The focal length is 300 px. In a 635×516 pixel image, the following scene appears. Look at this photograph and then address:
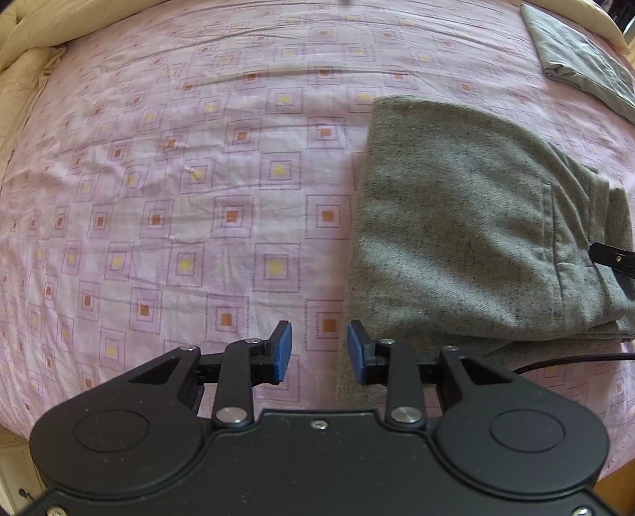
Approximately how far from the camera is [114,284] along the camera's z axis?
0.241 metres

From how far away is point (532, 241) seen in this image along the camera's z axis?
7.32 inches

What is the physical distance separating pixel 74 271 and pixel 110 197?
0.093m

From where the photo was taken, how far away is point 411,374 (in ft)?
0.263

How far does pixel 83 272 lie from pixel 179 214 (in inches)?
5.35

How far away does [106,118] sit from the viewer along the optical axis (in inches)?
11.68

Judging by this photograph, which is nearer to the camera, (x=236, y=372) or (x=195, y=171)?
(x=236, y=372)

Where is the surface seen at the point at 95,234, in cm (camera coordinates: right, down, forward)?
(-24.5, -2.8, 25.5)

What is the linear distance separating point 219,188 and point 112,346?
0.188m

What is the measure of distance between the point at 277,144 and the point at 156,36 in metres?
0.379

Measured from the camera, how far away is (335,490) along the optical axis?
0.041 metres

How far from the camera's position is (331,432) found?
5.7 centimetres

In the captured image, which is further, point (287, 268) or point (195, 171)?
point (195, 171)

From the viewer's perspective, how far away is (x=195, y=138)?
10.73 inches

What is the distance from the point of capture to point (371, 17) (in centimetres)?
31.0

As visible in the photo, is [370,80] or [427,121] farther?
[370,80]

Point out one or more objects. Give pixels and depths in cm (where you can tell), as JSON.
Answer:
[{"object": "pants", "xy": [476, 237], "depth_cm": 19.0}, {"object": "pink bedsheet", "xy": [178, 178], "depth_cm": 26.2}, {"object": "black cable", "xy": [575, 359]}]

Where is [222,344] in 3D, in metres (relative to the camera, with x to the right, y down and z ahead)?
(-0.078, 0.068, 0.223)
